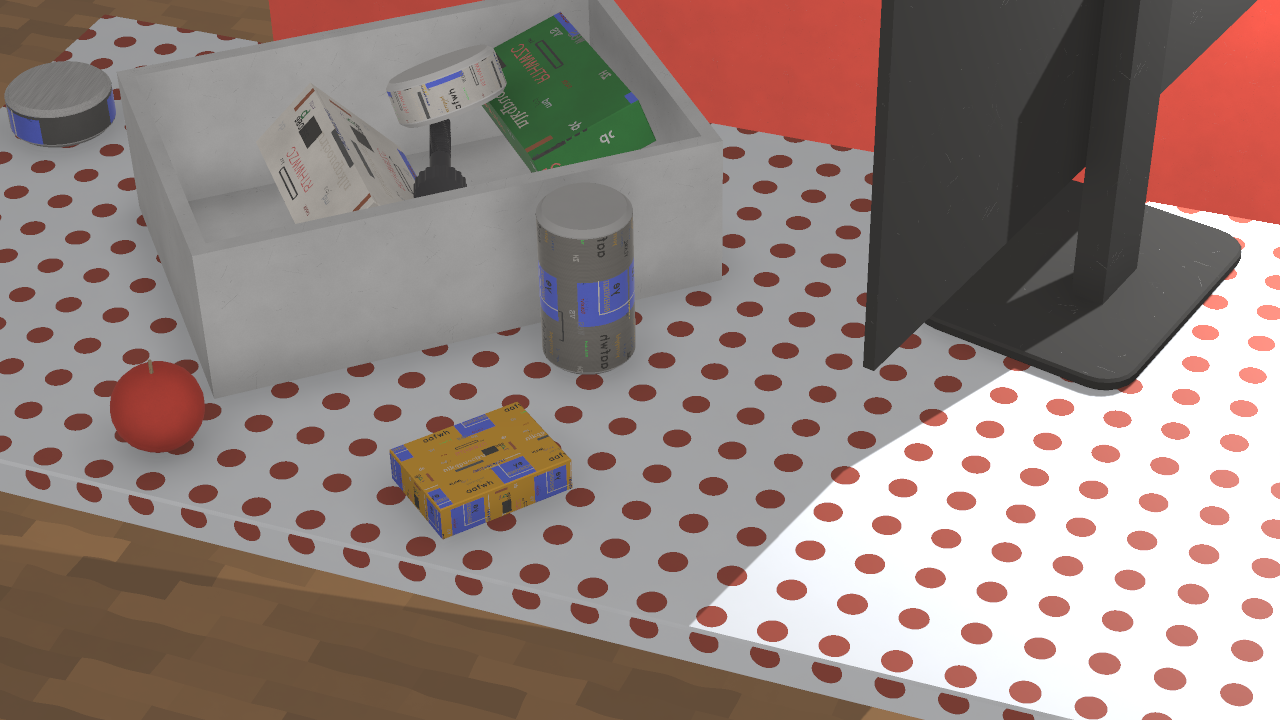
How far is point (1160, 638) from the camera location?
1.459 meters

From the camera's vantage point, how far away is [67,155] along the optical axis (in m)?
1.918

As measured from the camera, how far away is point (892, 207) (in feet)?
4.673

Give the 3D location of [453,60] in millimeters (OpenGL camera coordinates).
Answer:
(-136, 219, -1757)

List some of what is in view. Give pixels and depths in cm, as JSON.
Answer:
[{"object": "monitor", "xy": [1005, 151], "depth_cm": 153.9}, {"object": "box", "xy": [563, 100], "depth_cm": 176.2}]

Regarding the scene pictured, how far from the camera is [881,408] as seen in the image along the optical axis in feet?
5.389

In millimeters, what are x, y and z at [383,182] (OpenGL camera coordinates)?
(-183, 126, -1710)

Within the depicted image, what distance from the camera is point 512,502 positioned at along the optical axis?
1.556 metres

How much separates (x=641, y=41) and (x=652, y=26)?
47.0cm

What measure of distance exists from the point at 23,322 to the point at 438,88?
0.345 meters

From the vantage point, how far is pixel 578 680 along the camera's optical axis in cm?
244.2

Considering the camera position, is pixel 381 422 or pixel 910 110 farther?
pixel 381 422

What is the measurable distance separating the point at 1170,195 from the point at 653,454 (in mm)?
773

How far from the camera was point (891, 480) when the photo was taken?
5.189ft

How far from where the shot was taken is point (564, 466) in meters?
1.564

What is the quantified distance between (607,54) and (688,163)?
20.9 centimetres

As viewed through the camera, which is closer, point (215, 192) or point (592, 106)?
point (592, 106)

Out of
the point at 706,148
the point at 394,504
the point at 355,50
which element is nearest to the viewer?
the point at 394,504
